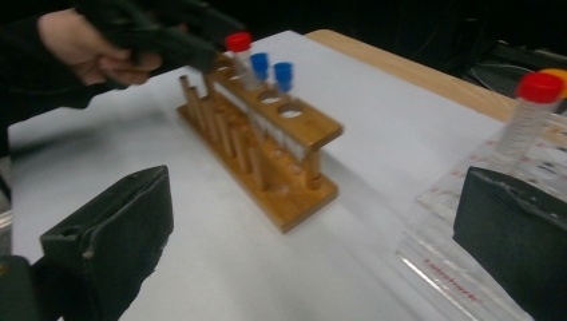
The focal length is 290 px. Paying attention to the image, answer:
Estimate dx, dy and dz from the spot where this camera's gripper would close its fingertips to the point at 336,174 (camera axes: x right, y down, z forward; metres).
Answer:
(0.047, 0.009, 0.192)

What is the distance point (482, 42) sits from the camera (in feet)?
4.776

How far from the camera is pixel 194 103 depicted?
1.064ft

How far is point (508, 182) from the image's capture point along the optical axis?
0.072m

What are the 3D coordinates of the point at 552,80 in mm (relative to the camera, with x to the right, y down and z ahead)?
(162, -47, 173)

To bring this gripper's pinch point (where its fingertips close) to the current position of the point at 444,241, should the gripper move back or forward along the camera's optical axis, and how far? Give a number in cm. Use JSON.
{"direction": "forward", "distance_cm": 7.7}

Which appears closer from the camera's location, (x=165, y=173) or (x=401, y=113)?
(x=165, y=173)

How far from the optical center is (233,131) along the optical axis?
258 millimetres

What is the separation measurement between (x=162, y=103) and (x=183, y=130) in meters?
0.085

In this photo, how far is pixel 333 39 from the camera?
60.6 centimetres

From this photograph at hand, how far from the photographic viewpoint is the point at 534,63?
1.632 metres

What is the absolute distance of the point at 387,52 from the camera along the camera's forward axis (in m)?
0.546

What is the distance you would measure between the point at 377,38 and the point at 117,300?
65.80 inches

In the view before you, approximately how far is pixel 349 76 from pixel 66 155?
404 mm

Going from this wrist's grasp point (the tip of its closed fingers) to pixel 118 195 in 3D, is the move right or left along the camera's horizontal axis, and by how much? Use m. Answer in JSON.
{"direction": "left", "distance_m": 0.049}

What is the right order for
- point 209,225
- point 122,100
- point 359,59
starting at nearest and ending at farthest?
point 209,225, point 122,100, point 359,59

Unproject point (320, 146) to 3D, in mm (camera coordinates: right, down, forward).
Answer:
(28, -10, 219)

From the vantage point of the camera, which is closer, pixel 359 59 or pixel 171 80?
pixel 171 80

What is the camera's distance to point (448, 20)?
4.309 ft

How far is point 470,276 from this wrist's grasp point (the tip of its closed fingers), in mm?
147

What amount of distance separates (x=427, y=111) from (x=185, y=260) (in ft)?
1.084

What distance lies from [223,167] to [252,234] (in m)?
0.091

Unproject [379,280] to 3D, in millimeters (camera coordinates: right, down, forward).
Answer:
(74, 92, 222)

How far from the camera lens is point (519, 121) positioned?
0.190 meters

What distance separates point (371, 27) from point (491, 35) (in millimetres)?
663

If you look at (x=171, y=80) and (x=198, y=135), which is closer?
(x=198, y=135)

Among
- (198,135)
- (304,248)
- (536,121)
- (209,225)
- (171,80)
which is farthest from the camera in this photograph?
(171,80)
